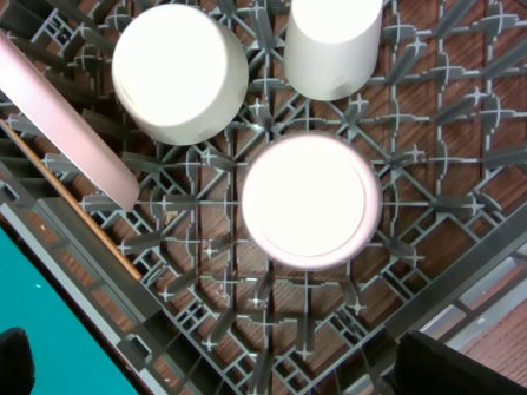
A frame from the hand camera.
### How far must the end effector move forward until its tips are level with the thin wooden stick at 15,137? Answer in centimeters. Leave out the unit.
34.9

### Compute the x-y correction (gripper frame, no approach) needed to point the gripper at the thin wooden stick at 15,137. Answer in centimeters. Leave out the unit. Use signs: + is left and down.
22.3, 3.1

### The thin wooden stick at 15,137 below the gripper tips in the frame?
no

